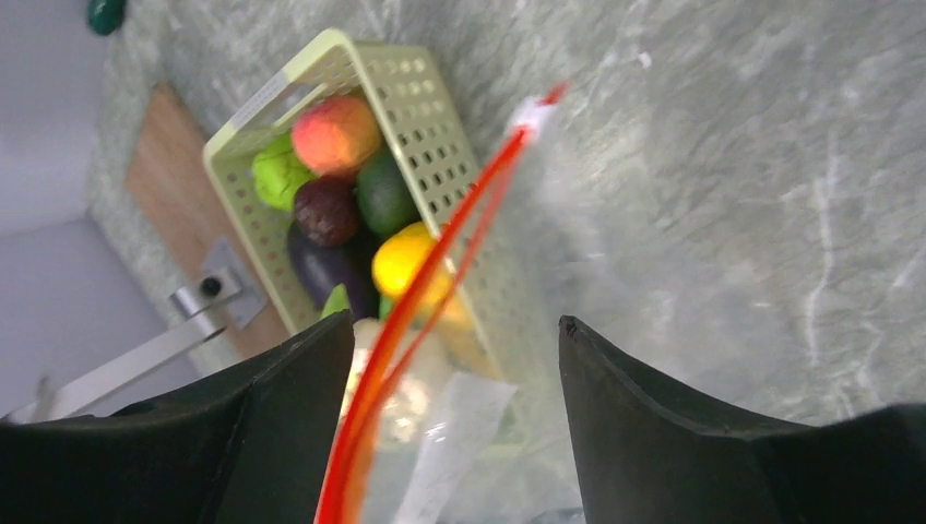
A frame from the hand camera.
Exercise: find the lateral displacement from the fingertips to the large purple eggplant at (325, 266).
left 11.2 cm
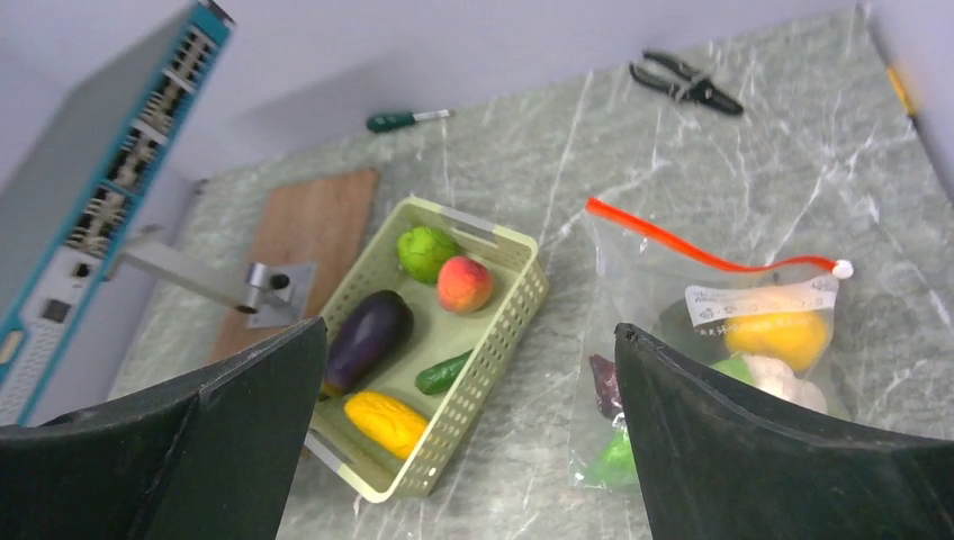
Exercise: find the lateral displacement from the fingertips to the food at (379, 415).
left 10.7 cm
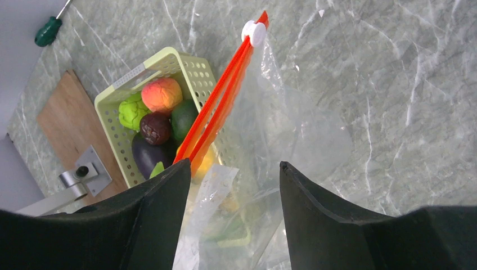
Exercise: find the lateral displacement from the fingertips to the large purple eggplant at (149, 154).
left 15.1 cm
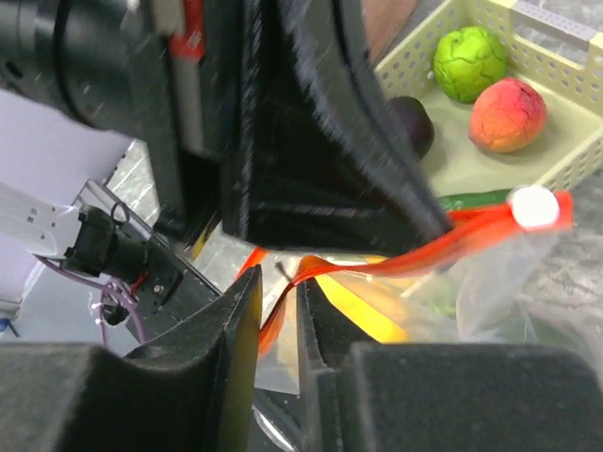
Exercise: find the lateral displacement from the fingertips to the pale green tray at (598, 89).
right 26.5 cm
